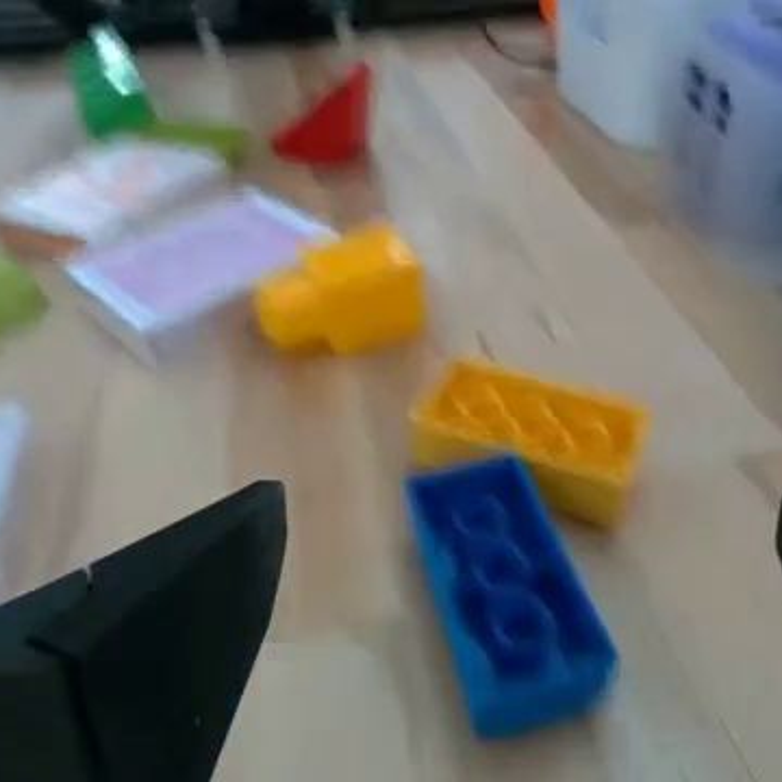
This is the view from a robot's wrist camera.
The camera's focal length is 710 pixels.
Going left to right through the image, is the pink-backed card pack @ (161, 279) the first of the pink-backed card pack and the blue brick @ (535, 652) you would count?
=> yes
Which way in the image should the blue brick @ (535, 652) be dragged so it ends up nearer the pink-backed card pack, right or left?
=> left
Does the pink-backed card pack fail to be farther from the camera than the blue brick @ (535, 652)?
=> no
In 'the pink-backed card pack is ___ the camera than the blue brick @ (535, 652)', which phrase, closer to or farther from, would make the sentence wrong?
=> closer to
